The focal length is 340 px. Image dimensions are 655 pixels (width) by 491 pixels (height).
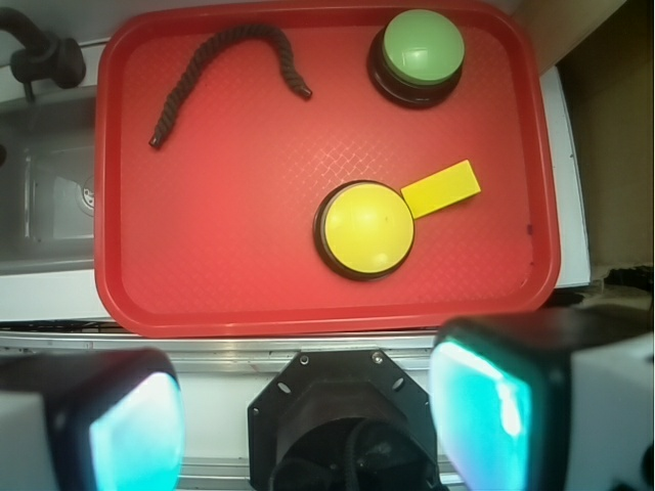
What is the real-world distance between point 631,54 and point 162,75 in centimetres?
43.6

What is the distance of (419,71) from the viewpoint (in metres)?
0.284

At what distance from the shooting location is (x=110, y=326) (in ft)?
1.026

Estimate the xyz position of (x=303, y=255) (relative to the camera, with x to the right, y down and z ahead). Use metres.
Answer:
(-0.007, 0.004, 0.307)

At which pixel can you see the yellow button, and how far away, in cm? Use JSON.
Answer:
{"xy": [367, 228], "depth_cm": 28.4}

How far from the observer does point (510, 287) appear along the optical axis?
0.303 m

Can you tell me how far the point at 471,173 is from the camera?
0.983 feet

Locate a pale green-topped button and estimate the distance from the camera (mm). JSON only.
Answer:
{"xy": [420, 53], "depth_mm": 284}

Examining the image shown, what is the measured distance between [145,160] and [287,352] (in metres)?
0.223

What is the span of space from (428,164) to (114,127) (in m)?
0.300

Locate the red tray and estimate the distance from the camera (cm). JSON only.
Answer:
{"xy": [257, 257], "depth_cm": 30.8}

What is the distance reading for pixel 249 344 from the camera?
0.301 m

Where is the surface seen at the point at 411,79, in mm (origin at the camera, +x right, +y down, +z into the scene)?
(88, -149, 287)

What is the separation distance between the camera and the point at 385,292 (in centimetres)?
30.3

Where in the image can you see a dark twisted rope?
(206,51)

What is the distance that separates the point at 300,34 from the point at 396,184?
17.7 centimetres

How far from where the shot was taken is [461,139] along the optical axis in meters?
0.313

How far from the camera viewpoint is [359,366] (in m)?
0.285
